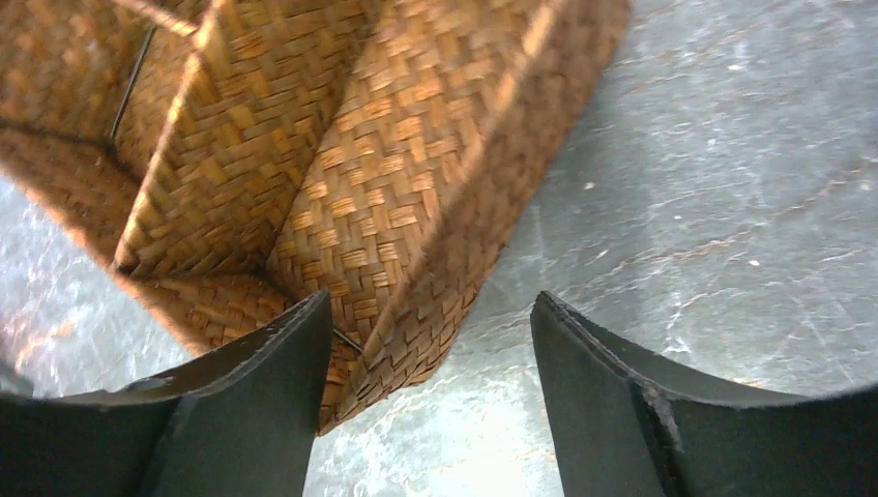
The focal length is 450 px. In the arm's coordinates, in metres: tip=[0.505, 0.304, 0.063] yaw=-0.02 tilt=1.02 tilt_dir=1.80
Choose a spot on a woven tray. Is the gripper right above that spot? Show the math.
Woven tray: at (275, 149)
Spot straight below the gripper: (432, 300)
Error right in the image ≈ -0.081 m
Error up in the image ≈ 0.065 m
Image right, in the arm's axes = (cos(yaw), sin(yaw)) = (cos(-0.02), sin(-0.02)) = (1.000, -0.020)
Image up, in the arm's axes = (-sin(yaw), cos(yaw)) = (0.020, 1.000)
Move = error right * image right + error up * image up = -0.081 * (1.000, -0.020) + 0.065 * (0.020, 1.000) = (-0.080, 0.067) m
Target = tip + move = (0.505, 0.304) + (-0.080, 0.067) = (0.425, 0.371) m
Distance to move = sqrt((-0.080)^2 + 0.067^2) = 0.104 m
Lined up (within 0.02 m)? 0.104 >= 0.02, so no
